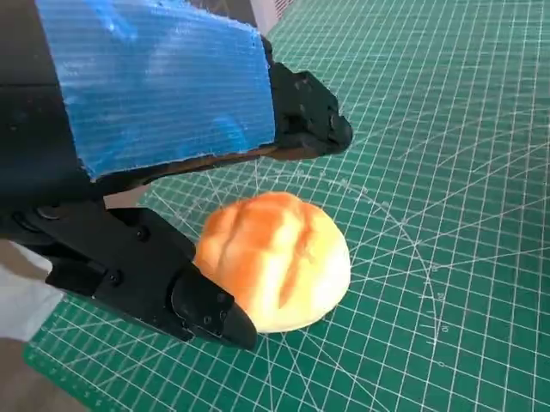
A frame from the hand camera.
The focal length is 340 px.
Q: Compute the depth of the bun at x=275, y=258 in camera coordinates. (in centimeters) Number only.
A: 14.8
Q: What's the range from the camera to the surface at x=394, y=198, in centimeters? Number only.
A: 20.4
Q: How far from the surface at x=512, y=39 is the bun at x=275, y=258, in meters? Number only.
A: 0.271
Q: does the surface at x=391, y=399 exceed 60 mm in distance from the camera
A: yep
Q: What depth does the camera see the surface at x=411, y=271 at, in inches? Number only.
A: 6.9
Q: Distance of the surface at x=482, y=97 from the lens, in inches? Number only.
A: 9.3
